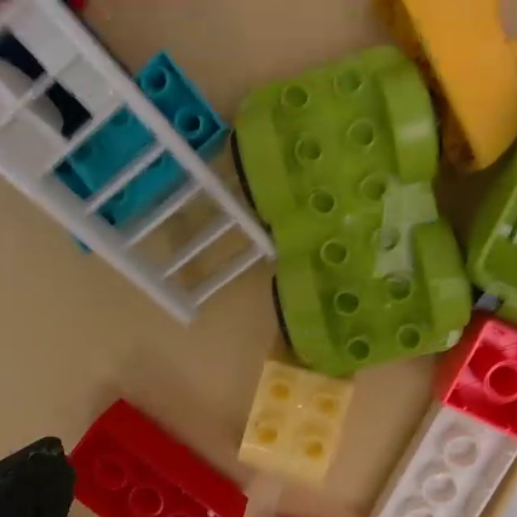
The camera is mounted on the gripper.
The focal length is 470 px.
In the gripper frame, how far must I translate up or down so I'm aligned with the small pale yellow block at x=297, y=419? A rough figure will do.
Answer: Down by 4 centimetres.
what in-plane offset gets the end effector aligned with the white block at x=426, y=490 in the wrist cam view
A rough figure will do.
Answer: Right by 5 centimetres, down by 7 centimetres.
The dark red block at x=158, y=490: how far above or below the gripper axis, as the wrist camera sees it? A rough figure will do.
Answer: Down by 7 centimetres.
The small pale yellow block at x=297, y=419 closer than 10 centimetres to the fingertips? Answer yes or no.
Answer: Yes.
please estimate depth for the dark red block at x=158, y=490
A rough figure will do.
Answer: Around 17 centimetres.
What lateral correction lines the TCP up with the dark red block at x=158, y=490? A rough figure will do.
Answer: Left by 5 centimetres.
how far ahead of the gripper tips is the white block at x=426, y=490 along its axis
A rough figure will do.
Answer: Around 5 centimetres.
